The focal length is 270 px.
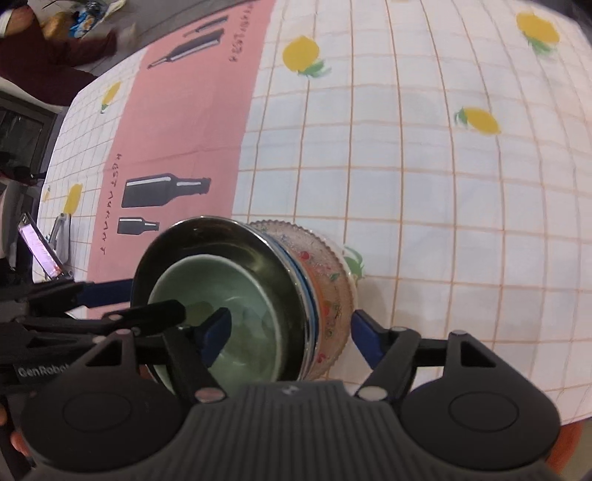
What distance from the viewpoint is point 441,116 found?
0.221 metres

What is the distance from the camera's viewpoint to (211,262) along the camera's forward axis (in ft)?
0.476

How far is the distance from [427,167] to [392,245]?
0.081m

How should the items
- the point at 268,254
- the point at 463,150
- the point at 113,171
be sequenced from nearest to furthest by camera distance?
the point at 268,254 → the point at 463,150 → the point at 113,171

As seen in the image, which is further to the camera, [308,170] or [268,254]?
[308,170]

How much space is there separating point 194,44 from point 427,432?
530mm

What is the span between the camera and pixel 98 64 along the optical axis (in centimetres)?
140.3

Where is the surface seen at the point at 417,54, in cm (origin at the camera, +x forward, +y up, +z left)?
(23.2, 21.9, -14.2)

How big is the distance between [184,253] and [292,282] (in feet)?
0.215

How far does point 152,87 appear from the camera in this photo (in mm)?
380

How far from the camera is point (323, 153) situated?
26.0 centimetres

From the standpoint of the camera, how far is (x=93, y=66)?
4.625ft

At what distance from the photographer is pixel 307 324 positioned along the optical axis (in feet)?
0.440

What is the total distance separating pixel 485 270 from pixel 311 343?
173 mm

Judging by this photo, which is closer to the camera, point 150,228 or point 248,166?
point 248,166

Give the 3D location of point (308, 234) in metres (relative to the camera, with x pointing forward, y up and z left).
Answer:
(0.226, 0.012, -0.013)

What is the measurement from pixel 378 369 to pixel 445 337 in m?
0.181

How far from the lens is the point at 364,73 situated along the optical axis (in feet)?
0.827

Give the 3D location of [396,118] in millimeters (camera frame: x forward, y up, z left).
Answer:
(237, 127, -102)

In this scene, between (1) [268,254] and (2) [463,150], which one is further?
(2) [463,150]

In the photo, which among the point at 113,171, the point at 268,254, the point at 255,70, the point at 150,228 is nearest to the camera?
the point at 268,254

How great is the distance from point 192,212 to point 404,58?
30.4 cm

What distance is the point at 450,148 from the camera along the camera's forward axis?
0.217 metres
